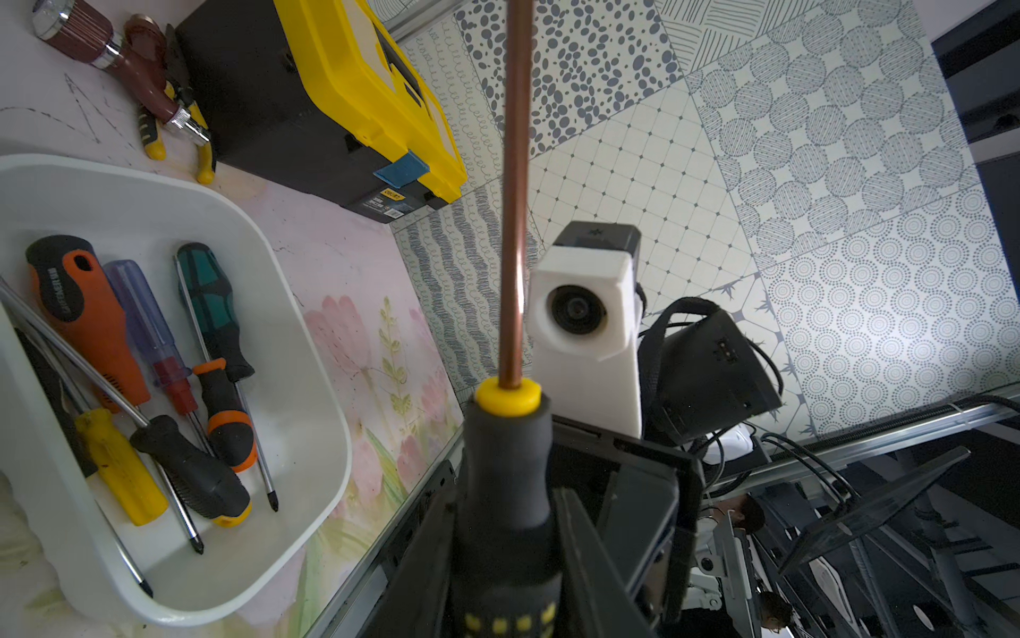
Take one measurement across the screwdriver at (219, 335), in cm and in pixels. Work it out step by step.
Physical size ≈ 20.6 cm
Opposite edges: (192, 242), (271, 506)
Size in the image = √((271 − 192)² + (506 − 242)²) = 276 px
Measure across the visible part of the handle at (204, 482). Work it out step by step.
Physical size ≈ 8.1 cm
Opposite edges: (149, 427), (242, 520)
Size in the image = √((242 − 149)² + (520 − 427)²) = 132 px
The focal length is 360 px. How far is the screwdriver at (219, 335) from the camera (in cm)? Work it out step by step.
Distance from the camera = focal length × physical size / size in the image = 360 × 20.6 / 276 = 26.9 cm
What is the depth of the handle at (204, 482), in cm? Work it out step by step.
Distance from the camera = focal length × physical size / size in the image = 360 × 8.1 / 132 = 22.1 cm
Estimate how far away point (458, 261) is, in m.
0.776
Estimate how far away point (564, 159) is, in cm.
70.7
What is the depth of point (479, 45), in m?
0.728
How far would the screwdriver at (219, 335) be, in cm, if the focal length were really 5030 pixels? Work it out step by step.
Distance from the camera = focal length × physical size / size in the image = 5030 × 20.6 / 276 = 375.4 cm
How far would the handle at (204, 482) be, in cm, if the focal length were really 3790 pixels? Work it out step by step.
Distance from the camera = focal length × physical size / size in the image = 3790 × 8.1 / 132 = 232.6 cm
